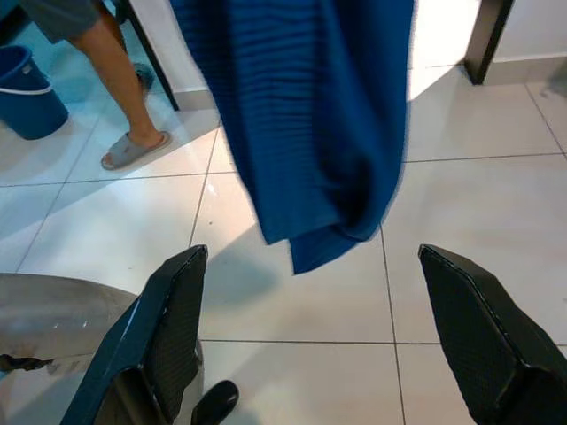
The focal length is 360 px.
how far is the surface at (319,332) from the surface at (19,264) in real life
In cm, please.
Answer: 85.1cm
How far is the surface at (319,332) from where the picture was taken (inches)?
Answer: 31.4in
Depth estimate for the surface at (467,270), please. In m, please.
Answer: 0.087m
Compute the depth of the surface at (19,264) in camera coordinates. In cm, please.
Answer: 98.8cm
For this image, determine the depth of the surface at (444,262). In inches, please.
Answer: 3.8in
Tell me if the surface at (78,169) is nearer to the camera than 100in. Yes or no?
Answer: Yes
